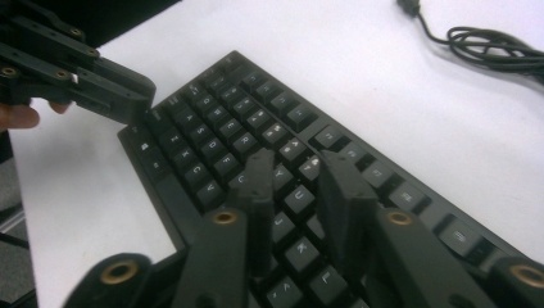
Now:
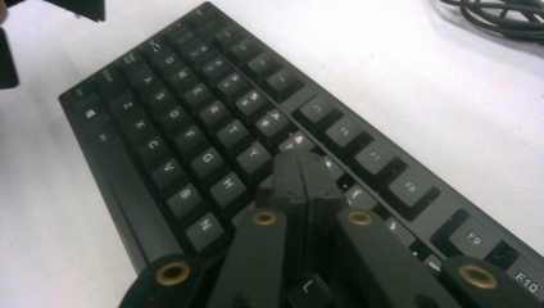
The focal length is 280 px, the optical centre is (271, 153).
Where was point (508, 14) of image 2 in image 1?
[490, 51]
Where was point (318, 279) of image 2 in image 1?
[334, 271]
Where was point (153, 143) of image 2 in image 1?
[196, 168]
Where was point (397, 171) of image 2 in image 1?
[395, 184]
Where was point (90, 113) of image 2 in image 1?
[144, 146]
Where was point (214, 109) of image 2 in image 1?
[245, 139]
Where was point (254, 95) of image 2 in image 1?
[277, 127]
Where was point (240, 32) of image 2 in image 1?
[263, 75]
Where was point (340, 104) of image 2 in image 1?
[348, 132]
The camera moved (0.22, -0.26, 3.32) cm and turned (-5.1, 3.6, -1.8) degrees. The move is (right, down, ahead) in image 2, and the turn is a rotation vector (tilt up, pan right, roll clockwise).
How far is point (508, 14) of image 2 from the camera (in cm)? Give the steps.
Same point in image 1: (490, 51)
Lens distortion: small
Corrected for the turn = (490, 51) rotated by (5.1, -3.6, 1.8) degrees = (473, 34)
Disparity in x = 473 - 508 = -35 px
Pixels from centre = 473 - 271 = 202 px
Depth = (focal length · move right - pixels from centre · move ahead) / disparity = (280 · 0.22 - 202 · 3.32) / (-35) = (61.6 - 670.64) / (-35) = -609.04 / (-35) = 17.4 cm
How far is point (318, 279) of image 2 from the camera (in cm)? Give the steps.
Same point in image 1: (334, 271)
Lens distortion: small
Corrected for the turn = (334, 271) rotated by (5.1, -3.6, 1.8) degrees = (311, 243)
Disparity in y = 243 - 279 = -36 px
Pixels from centre = 243 - 153 = 90 px
Depth = (focal length · move down - pixels from centre · move ahead) / disparity = (280 · (-0.26) - 90 · 3.32) / (-36) = (-72.8 - 298.8) / (-36) = -371.6 / (-36) = 10.3 cm
